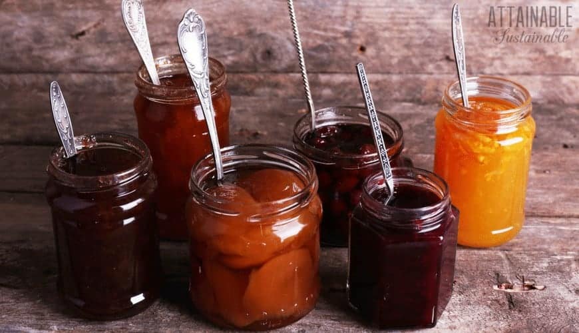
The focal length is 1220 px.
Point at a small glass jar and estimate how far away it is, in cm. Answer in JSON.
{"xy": [104, 225], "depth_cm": 81.7}
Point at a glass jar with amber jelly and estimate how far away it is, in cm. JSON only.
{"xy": [177, 132], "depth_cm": 89.7}
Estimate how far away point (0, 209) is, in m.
0.99
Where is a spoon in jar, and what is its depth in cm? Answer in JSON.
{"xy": [199, 73], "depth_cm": 82.6}
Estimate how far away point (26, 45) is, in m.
1.18
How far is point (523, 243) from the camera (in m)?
0.94
